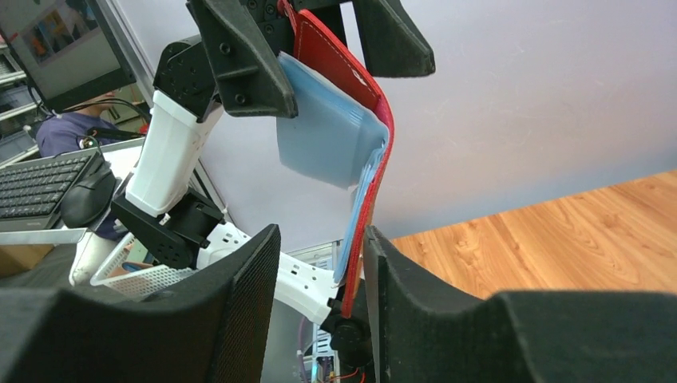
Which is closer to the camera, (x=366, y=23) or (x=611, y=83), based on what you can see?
(x=366, y=23)

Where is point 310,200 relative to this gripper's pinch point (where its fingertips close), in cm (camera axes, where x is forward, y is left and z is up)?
(62.0, 5.0, -0.5)

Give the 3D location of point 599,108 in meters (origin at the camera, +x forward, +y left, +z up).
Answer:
(0.669, -0.519, 0.159)

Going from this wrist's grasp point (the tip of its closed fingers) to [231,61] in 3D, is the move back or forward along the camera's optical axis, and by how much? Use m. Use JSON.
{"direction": "forward", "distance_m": 0.052}

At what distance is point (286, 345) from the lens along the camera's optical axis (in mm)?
614

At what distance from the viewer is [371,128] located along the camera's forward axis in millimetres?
159

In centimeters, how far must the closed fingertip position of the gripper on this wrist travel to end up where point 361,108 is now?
6.1

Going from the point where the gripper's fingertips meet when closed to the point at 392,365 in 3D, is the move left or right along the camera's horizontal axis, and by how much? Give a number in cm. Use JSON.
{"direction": "right", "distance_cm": 1.7}

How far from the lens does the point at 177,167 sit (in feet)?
1.28

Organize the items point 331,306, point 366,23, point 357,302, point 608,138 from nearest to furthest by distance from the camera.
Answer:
1. point 366,23
2. point 331,306
3. point 357,302
4. point 608,138

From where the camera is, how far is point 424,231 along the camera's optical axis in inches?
30.06

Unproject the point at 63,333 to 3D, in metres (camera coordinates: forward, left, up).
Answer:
(0.033, 0.026, -0.014)

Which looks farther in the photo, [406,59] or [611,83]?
[611,83]

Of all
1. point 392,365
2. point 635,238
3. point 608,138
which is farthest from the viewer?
point 608,138

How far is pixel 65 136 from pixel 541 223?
1.45 m

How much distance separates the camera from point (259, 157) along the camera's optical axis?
0.72 m

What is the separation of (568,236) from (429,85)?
0.38m

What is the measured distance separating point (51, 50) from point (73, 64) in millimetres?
52

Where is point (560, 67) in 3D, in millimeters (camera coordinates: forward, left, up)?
(632, -419, 227)

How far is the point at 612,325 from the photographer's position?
0.03 meters

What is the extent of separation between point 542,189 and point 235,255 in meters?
0.81

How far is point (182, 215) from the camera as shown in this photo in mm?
463

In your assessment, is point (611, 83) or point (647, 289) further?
point (611, 83)

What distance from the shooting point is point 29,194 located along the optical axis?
551 mm

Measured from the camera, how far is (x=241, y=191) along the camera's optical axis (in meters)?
0.75

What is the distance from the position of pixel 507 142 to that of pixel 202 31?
664 millimetres

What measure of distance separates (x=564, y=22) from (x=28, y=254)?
438.1 cm
